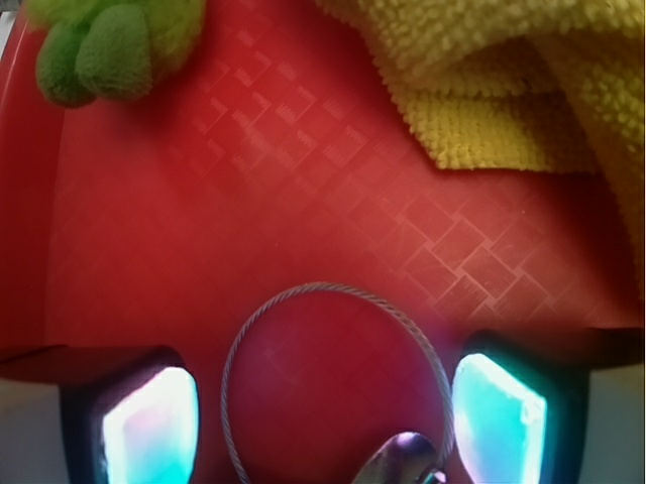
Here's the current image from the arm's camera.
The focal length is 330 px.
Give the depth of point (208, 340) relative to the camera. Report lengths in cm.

About 9.0 centimeters.

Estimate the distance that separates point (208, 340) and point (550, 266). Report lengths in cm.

Approximately 8.7 centimeters.

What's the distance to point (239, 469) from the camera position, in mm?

Estimated at 85 millimeters.

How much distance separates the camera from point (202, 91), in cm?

Close to 9.6 centimeters.

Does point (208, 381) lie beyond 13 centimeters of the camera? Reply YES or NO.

NO

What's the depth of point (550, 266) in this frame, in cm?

It's roughly 7.3 centimeters from the lens.

